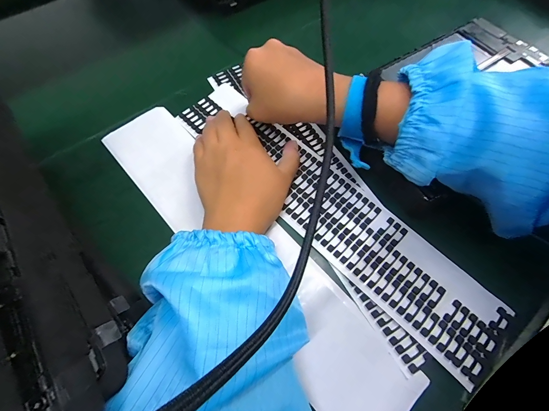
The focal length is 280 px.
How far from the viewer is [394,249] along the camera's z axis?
23.2 centimetres

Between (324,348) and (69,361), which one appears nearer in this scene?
(69,361)

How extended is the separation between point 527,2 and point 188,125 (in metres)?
0.495

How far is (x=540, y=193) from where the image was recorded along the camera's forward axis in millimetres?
173

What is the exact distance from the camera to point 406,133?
0.188m

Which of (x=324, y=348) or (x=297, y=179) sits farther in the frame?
(x=297, y=179)

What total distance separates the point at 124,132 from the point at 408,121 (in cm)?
26.3

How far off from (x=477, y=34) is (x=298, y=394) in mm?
412

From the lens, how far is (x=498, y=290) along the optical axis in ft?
0.726

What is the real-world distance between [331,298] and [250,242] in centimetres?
8.3

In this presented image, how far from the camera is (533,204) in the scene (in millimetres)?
177

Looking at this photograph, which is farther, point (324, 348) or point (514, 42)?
point (514, 42)

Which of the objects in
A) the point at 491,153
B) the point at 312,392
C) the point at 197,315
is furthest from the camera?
the point at 312,392

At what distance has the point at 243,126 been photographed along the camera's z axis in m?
0.260

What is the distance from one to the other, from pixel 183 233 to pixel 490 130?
0.697ft

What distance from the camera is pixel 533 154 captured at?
0.164 metres

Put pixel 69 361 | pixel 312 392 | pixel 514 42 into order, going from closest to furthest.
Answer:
pixel 69 361
pixel 312 392
pixel 514 42

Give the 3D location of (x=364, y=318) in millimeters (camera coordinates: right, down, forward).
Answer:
(70, 87, 213)

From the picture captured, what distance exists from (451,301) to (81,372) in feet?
0.788

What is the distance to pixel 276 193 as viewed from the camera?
0.755 feet

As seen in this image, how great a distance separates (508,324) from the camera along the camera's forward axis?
210 mm

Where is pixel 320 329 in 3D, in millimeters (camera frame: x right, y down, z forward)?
(34, 94, 208)

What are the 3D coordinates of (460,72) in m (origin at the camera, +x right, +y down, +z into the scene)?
(0.118, -0.085, 0.175)
